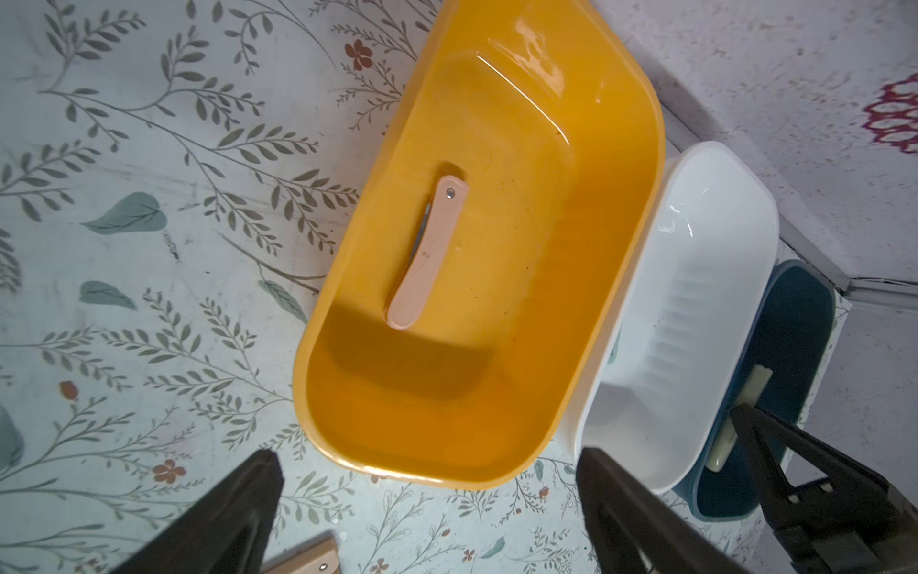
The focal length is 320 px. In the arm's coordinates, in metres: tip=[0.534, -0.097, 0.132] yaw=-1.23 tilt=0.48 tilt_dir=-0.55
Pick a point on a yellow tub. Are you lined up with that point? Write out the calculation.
Yellow tub: pixel (527, 112)
Going straight down, the gripper lands at: (365, 336)
Error right in the picture ≈ 0.113 m
Error up in the picture ≈ 0.135 m
Picture right, in the arm's axes = (cos(yaw), sin(yaw)) = (cos(-1.23), sin(-1.23)) = (0.334, -0.942)
Picture up, in the arm's axes = (-sin(yaw), cos(yaw)) = (0.942, 0.334)
Move = error right · picture right + error up · picture up = 0.113 · (0.334, -0.942) + 0.135 · (0.942, 0.334) = (0.165, -0.061) m
New position = tip + move = (0.534, -0.097) + (0.165, -0.061) = (0.699, -0.158) m
Distance to move = √(0.165² + (-0.061)²) = 0.176 m
Lined up (within 0.02 m)? 0.176 ≥ 0.02, so no
